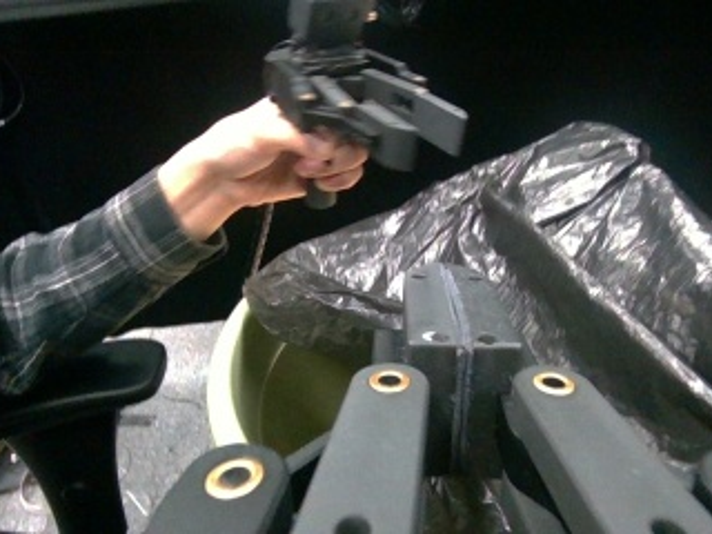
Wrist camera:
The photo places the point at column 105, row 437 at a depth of 20.2 inches.
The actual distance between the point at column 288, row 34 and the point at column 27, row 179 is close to 27.7 inches.
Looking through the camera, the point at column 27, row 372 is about 17.1 inches away.
